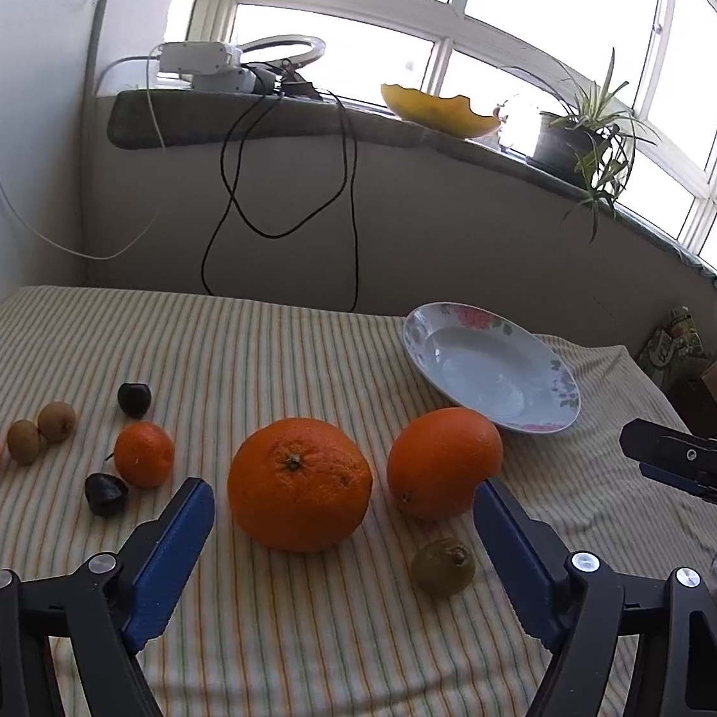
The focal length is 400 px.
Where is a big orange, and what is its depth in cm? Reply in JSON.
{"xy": [300, 481], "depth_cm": 17.3}
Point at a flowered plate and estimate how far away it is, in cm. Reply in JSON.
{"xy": [485, 362], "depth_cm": 37.1}
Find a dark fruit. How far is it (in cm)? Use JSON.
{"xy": [104, 489], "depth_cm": 17.7}
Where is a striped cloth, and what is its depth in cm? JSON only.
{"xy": [286, 666], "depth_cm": 14.6}
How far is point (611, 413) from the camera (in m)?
0.375
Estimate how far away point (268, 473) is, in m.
0.174
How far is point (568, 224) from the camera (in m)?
0.557
